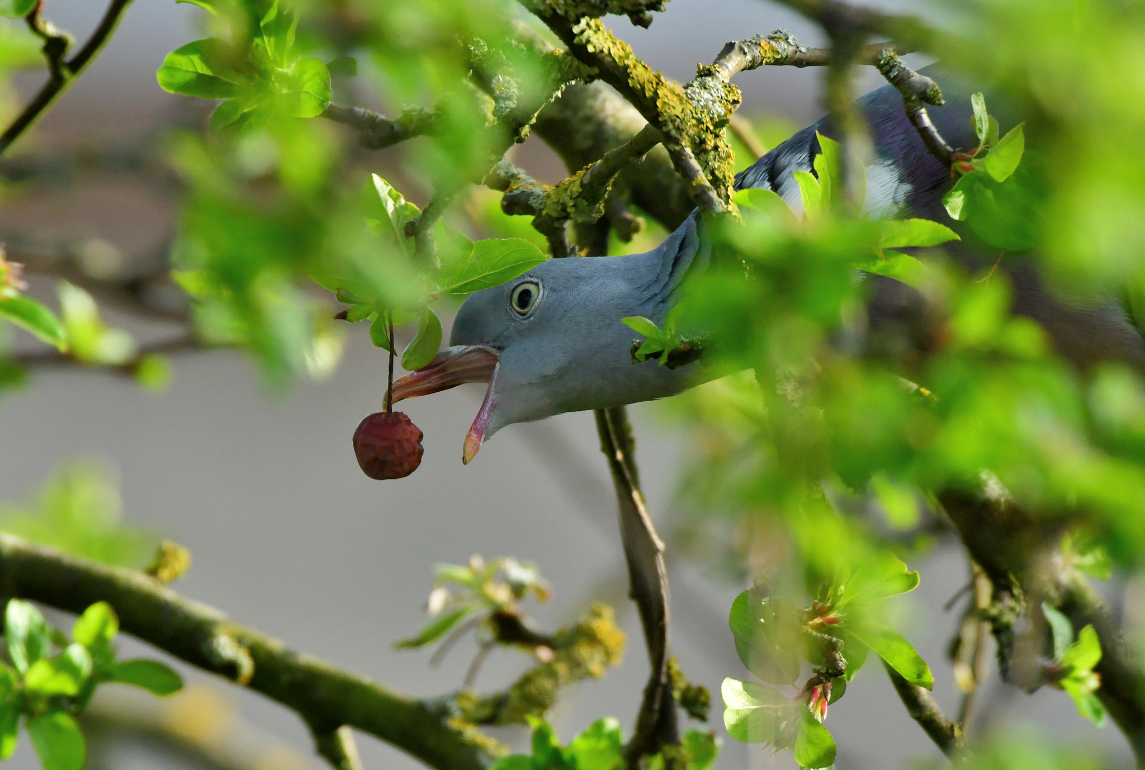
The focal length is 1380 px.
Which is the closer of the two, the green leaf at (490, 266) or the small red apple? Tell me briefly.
The green leaf is closest.
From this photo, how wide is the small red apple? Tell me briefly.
I'd put it at 0.7 inches.
